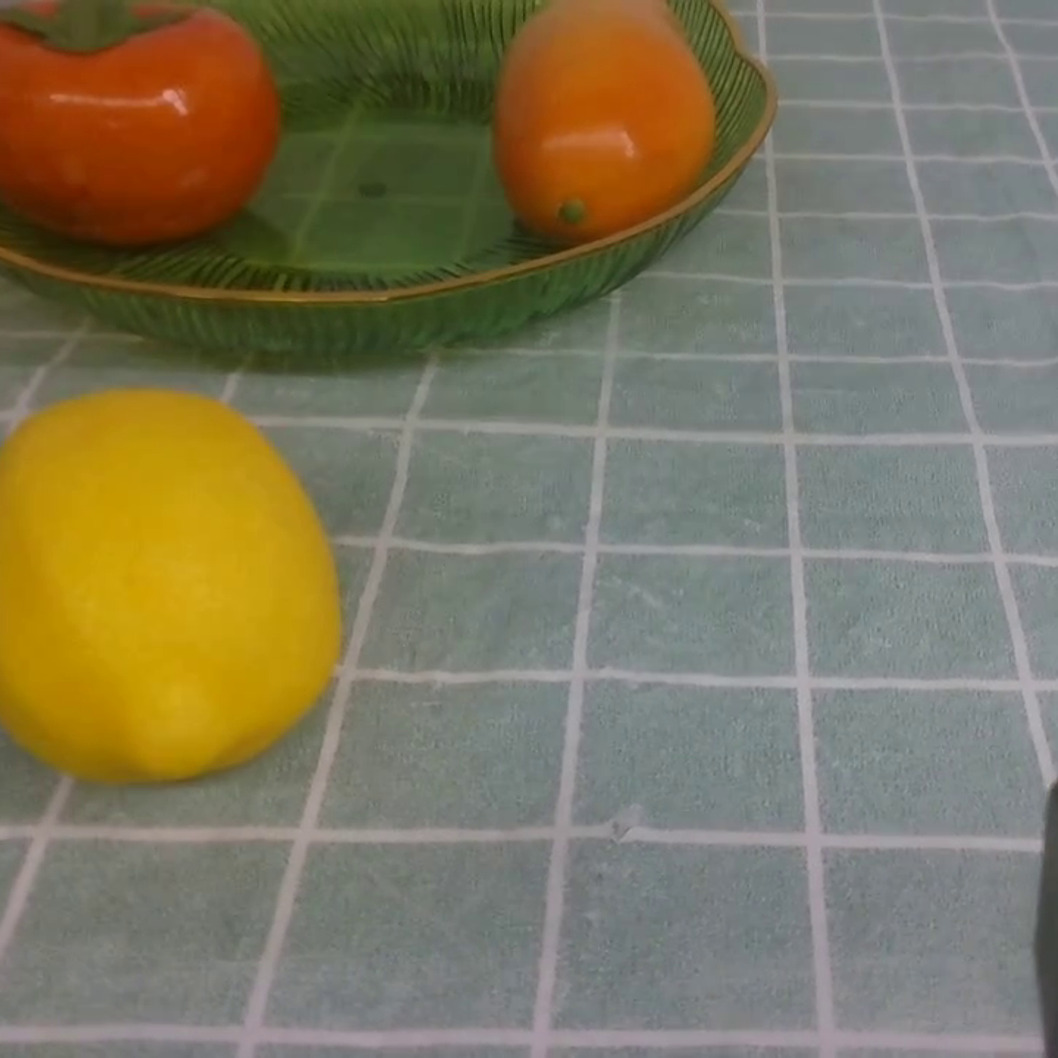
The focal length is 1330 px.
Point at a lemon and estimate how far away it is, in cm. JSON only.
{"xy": [146, 582], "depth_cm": 23.2}
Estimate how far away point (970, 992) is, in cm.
23.4
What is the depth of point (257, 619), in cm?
24.2
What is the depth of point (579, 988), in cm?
23.2
